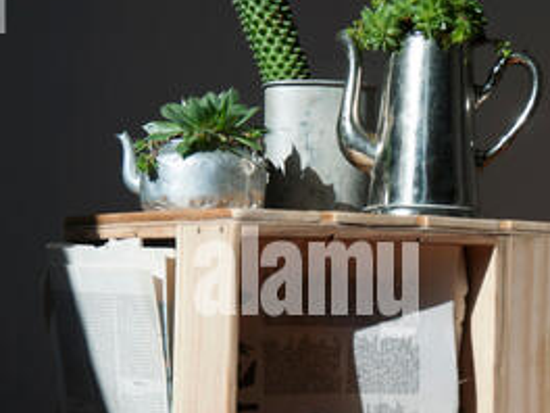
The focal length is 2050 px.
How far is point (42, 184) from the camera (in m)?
2.79
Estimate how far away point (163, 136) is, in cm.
199.7
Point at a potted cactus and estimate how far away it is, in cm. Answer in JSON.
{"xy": [292, 96], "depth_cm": 212.5}
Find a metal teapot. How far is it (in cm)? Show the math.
Position in the image: (426, 128)
Edge pixels: (382, 211), (467, 44)
Size in the image = √((467 − 382)² + (211 − 44)²) = 187 px
Real size ≈ 18.5 cm
Distance = focal length × real size / size in the image = 2050 × 18.5 / 187 = 202.8 cm
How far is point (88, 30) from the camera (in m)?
2.82
